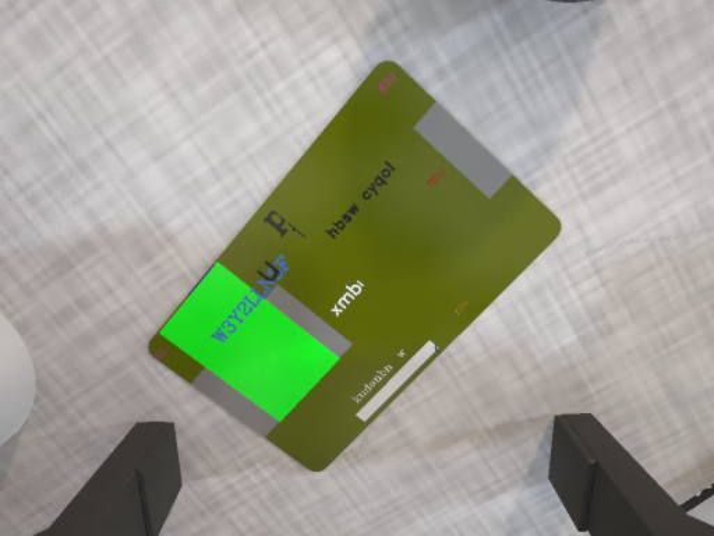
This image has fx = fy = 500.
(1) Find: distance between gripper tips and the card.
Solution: approx 0.047 m
